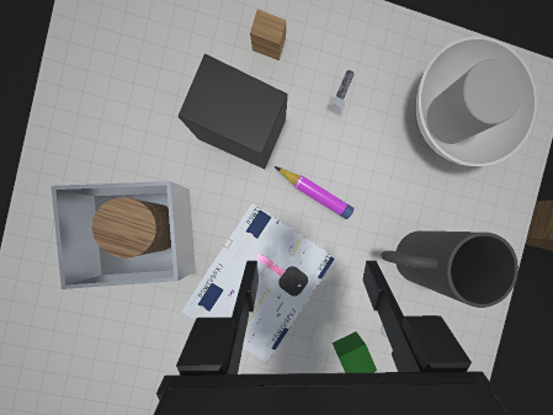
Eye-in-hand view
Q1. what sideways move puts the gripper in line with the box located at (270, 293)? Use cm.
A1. Left 3.4 cm

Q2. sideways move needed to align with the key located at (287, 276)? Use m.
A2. Left 0.016 m

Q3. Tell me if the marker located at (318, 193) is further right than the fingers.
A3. Yes

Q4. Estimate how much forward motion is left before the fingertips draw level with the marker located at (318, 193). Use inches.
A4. 5.9 in

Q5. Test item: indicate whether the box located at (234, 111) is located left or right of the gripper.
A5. Left

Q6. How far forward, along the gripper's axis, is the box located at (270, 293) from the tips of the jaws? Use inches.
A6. 3.2 in

